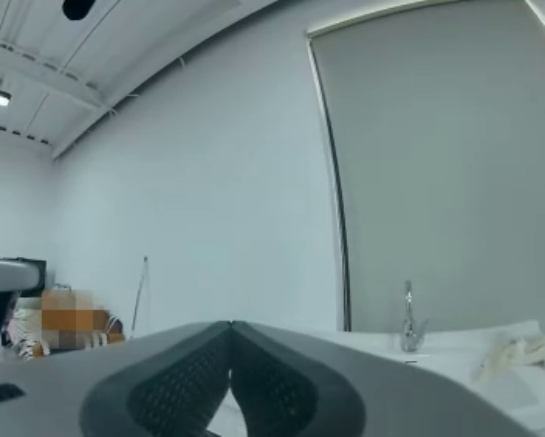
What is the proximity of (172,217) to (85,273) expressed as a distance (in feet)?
4.54

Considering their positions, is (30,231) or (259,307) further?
(30,231)

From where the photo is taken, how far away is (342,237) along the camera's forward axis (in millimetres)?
1136

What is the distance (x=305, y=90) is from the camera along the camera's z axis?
1.12 meters

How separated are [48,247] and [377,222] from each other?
12.918ft

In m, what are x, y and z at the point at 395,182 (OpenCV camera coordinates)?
(0.583, -0.167, 1.056)

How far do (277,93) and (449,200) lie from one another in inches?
39.34

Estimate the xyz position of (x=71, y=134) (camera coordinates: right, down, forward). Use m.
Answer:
(-2.518, -1.079, 2.221)

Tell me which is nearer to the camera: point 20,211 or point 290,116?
point 290,116

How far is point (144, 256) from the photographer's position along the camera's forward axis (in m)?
1.47

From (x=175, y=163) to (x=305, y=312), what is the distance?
120.2 cm

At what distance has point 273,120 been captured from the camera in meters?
1.18

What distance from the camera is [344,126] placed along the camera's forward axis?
1.19 m

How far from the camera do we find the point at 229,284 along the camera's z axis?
115.5 centimetres

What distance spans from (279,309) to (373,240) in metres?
0.54

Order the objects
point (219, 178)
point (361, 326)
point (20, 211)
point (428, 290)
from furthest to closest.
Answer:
point (20, 211)
point (219, 178)
point (361, 326)
point (428, 290)

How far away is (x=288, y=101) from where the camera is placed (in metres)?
1.16

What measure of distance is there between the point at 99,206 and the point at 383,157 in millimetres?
2307

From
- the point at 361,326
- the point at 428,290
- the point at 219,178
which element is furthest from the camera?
the point at 219,178

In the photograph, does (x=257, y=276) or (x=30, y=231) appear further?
(x=30, y=231)

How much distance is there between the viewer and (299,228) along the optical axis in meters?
1.05

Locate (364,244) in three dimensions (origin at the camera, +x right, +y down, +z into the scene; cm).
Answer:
(43.7, 12.1, 109.1)

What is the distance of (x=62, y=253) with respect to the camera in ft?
7.17
